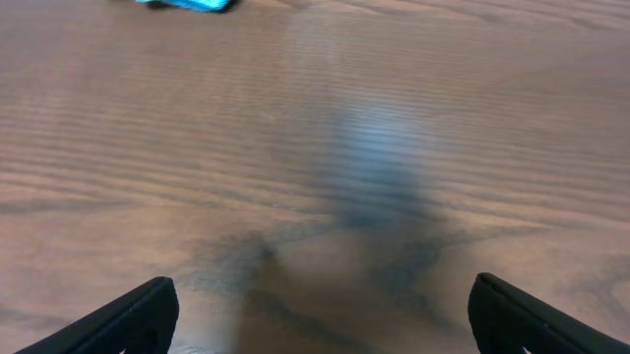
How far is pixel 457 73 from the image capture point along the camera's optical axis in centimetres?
23.8

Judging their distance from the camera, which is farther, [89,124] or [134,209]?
[89,124]

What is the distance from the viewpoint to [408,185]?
0.644 feet

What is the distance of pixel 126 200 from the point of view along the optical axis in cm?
18.7

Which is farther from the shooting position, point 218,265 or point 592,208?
point 592,208

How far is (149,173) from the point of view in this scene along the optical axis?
0.638 ft

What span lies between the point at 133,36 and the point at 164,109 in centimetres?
7.9

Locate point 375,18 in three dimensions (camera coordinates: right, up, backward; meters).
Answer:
(0.047, 0.131, -0.262)

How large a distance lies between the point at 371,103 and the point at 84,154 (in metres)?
0.189

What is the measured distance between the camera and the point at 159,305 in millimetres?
88

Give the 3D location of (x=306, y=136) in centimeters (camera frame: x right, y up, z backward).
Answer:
(-0.7, 2.7, -21.0)

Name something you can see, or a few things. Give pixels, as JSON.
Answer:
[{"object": "teal cloth", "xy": [187, 4]}]

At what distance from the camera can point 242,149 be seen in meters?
0.204

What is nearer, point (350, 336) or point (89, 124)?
point (350, 336)

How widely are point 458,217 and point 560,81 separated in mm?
148

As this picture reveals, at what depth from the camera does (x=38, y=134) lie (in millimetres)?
204

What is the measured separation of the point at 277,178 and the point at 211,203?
41mm

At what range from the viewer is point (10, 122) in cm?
20.7
